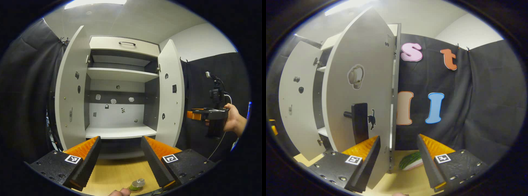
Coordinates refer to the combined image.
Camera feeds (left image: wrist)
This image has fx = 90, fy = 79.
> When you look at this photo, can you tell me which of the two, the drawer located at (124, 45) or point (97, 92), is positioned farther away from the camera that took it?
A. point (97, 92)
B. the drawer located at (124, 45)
A
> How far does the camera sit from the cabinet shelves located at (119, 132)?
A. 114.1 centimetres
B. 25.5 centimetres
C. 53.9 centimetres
C
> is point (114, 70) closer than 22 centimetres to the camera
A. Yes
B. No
B
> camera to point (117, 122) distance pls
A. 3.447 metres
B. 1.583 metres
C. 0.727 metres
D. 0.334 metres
C
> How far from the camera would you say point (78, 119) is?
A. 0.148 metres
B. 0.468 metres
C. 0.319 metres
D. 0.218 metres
C
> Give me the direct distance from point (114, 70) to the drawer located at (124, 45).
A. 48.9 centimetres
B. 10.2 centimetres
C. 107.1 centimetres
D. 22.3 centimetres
D
